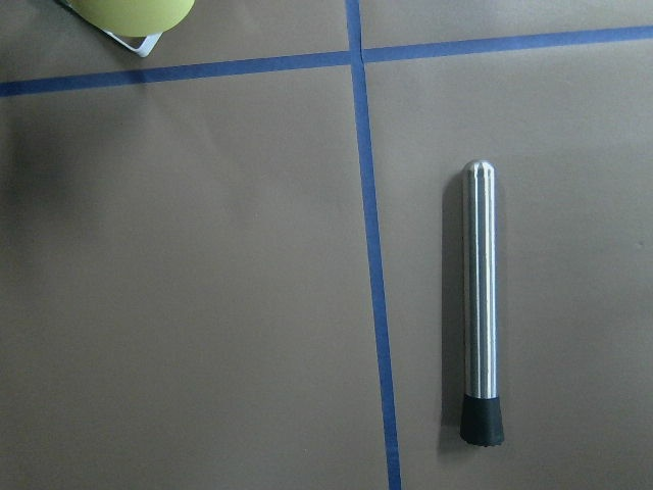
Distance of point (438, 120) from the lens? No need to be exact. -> approx. 351 millimetres
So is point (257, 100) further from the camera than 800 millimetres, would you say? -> no
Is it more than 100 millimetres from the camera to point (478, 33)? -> yes
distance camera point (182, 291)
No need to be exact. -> approx. 354 millimetres
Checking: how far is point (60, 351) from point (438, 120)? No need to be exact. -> approx. 329 millimetres
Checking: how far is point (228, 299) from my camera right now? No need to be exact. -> approx. 356 millimetres
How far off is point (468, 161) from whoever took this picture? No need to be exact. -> approx. 355 millimetres
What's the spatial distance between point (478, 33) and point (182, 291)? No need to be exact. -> approx. 289 millimetres
